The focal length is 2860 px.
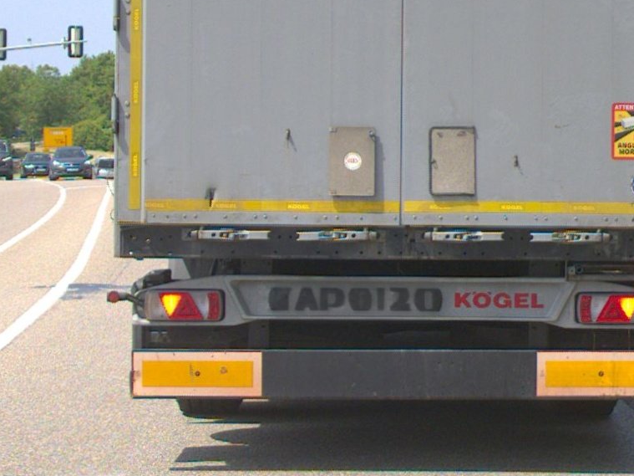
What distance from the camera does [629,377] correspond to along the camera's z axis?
1237cm

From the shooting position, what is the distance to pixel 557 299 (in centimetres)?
1254

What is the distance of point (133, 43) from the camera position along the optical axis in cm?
1206

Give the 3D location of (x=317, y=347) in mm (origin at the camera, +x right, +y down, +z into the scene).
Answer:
(-1, 506, 13333)

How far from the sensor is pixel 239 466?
12.8 m

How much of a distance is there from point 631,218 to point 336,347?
1.77 metres

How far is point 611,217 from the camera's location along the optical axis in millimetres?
12262

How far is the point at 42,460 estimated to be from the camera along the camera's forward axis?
13230 mm

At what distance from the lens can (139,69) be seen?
12.0 m

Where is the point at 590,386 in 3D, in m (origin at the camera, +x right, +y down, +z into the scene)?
(1.19, 0.64, 12.39)

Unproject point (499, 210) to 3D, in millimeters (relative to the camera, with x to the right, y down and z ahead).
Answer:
(777, -117, 12215)

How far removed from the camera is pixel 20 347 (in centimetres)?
2033

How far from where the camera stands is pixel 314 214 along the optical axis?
12.3 m
